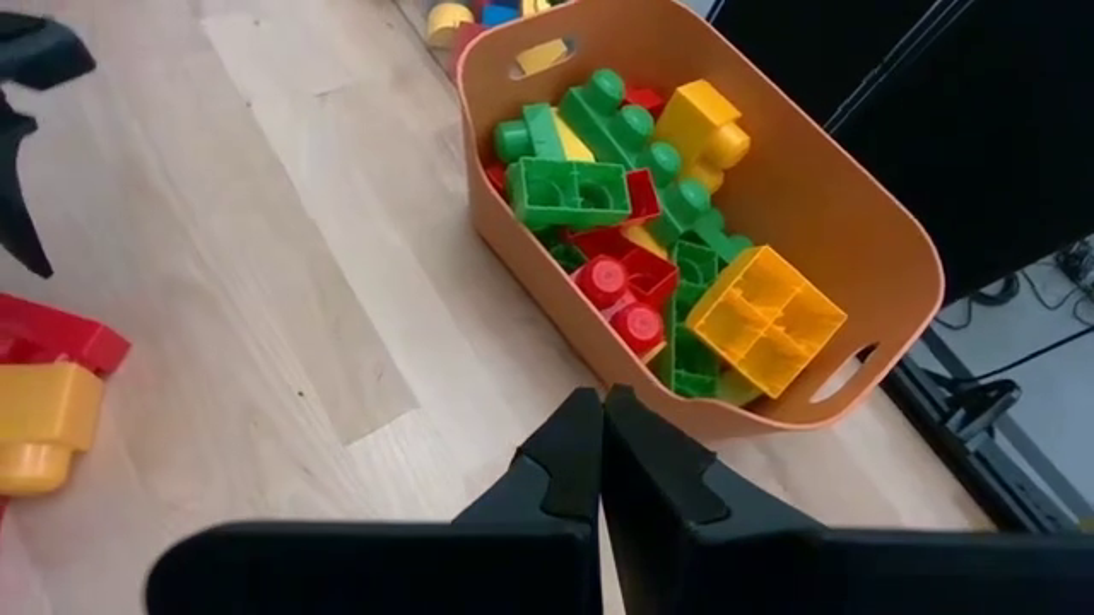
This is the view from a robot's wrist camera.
Is the big yellow block at [764, 318] small enough across to fit a 0.1 m opening?
yes
How far does the camera sit from the red block at [640, 178]?
0.35 m
